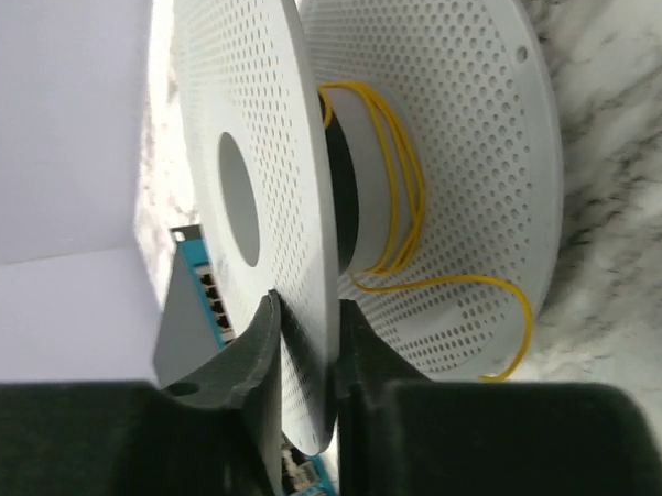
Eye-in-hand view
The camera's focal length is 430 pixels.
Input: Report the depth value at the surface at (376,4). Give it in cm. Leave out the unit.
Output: 18.8
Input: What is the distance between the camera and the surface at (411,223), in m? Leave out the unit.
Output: 0.192
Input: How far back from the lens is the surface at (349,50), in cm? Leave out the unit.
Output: 21.1
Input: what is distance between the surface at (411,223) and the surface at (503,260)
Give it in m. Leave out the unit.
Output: 0.045
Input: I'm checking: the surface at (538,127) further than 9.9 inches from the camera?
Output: no
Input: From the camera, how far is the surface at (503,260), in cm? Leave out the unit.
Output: 16.2
